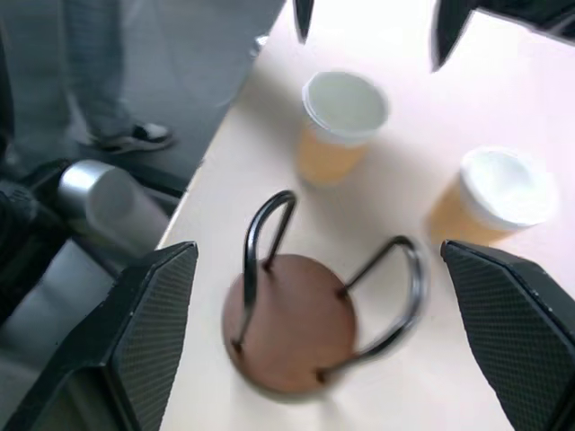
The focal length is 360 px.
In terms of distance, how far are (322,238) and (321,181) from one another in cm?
5.9

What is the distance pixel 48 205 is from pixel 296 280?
302 millimetres

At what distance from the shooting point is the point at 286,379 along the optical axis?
0.250 meters

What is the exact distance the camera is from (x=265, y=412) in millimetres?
243

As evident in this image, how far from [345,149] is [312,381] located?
18.1 cm

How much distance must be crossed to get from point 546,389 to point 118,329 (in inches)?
2.98

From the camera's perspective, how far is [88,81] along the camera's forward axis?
0.934 m

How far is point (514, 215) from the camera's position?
27.2 cm

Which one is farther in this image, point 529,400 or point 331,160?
point 331,160

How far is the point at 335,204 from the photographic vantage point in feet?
1.120

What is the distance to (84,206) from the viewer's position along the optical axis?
40.9 centimetres

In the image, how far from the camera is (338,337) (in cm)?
27.1

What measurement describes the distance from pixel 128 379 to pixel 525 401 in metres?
0.074

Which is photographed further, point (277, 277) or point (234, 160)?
point (234, 160)

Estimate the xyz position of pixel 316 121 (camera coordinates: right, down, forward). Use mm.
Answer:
(27, -73, 278)

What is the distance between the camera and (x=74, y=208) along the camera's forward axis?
408 mm

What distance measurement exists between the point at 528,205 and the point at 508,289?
25.9 cm

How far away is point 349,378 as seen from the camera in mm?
264

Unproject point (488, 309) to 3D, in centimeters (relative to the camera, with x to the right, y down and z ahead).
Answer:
(4.7, 2.1, 8.1)

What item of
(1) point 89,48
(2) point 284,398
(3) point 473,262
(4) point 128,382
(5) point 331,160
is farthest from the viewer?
(1) point 89,48

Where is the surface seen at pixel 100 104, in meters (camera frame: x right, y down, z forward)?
(-0.517, -0.314, 1.006)

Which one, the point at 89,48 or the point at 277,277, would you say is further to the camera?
the point at 89,48

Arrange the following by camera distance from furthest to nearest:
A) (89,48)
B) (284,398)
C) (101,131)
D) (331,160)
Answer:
(101,131) > (89,48) > (331,160) > (284,398)
